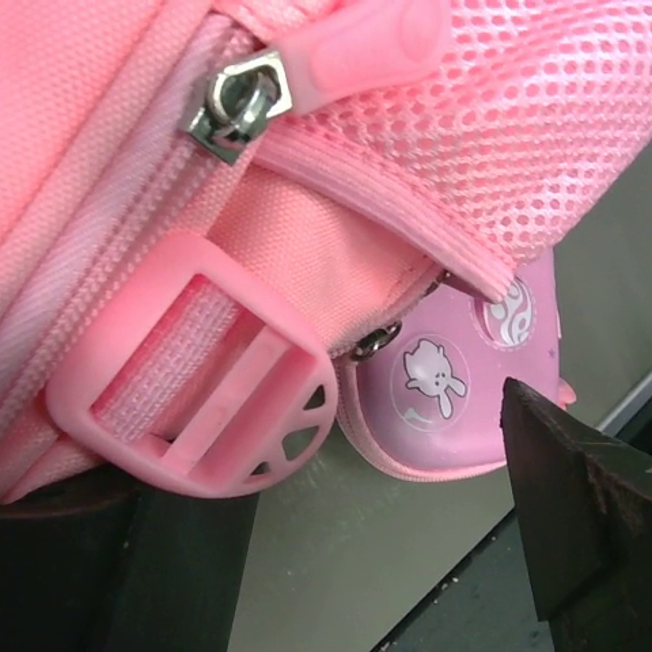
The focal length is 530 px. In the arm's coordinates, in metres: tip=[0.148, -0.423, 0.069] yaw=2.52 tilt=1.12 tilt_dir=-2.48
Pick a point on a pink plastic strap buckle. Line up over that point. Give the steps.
Pink plastic strap buckle: at (234, 448)
Going straight down, the gripper lands at: (342, 398)
Gap right in the image ≈ -0.053 m
Gap up in the image ≈ -0.011 m
Image right, in the arm's axes = (cos(yaw), sin(yaw)) = (cos(2.52), sin(2.52)) = (-0.813, 0.582)
Image up, in the arm's axes = (-sin(yaw), cos(yaw)) = (-0.582, -0.813)
Move = gap right × image right + gap up × image up = -0.053 × (-0.813, 0.582) + (-0.011) × (-0.582, -0.813) = (0.049, -0.022) m
Target = tip + move = (0.148, -0.423) + (0.049, -0.022) = (0.197, -0.445) m
Distance to move = √(0.049² + (-0.022)²) = 0.054 m
Lined up before moving (within 0.02 m)? 0.054 ≥ 0.02, so no
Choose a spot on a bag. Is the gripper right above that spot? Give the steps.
Bag: at (189, 209)
Going straight down, the gripper lands at: (342, 398)
Gap right in the image ≈ -0.063 m
Gap up in the image ≈ 0.020 m
Image right, in the arm's axes = (cos(yaw), sin(yaw)) = (cos(2.52), sin(2.52)) = (-0.813, 0.582)
Image up, in the arm's axes = (-sin(yaw), cos(yaw)) = (-0.582, -0.813)
Move = gap right × image right + gap up × image up = -0.063 × (-0.813, 0.582) + 0.020 × (-0.582, -0.813) = (0.040, -0.053) m
Target = tip + move = (0.148, -0.423) + (0.040, -0.053) = (0.188, -0.476) m
Distance to move = √(0.040² + (-0.053)²) = 0.066 m
Lined up (within 0.02 m)? 0.066 ≥ 0.02, so no
